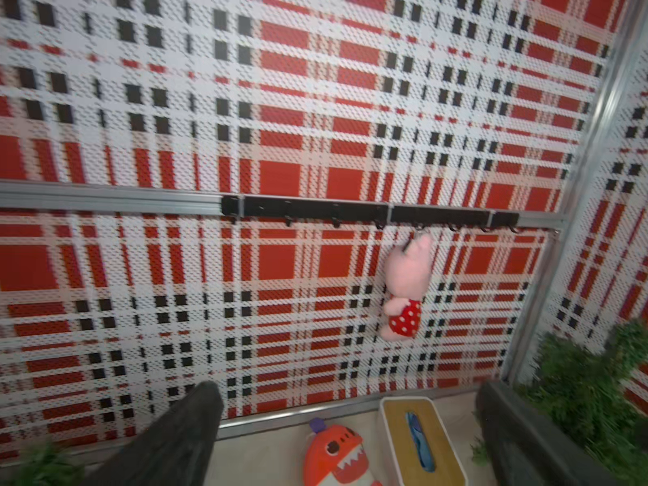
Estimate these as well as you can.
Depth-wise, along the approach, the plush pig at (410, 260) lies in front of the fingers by 36.2 centimeters.
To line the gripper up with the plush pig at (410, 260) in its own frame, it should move 11.2 centimeters to the right and 16.5 centimeters down.
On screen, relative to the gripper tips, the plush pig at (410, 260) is higher.
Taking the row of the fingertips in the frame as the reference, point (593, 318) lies above it.
